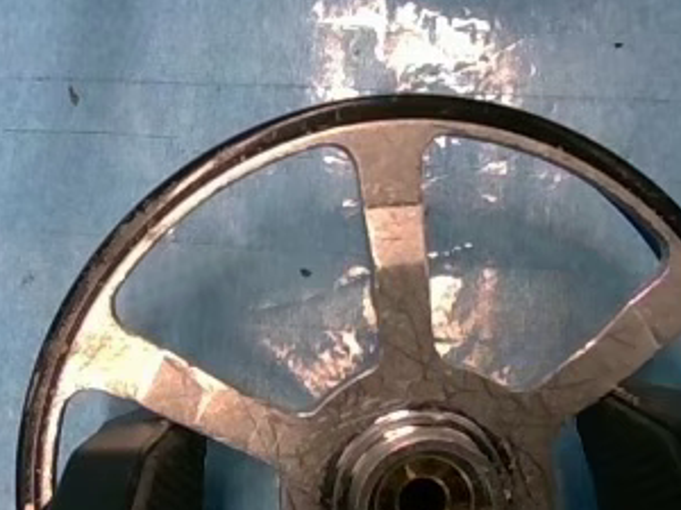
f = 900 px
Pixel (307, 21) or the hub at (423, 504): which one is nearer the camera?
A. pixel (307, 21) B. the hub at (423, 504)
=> B
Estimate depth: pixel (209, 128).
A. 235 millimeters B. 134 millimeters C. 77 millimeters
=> B
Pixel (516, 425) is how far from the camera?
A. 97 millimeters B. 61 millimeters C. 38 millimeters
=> A
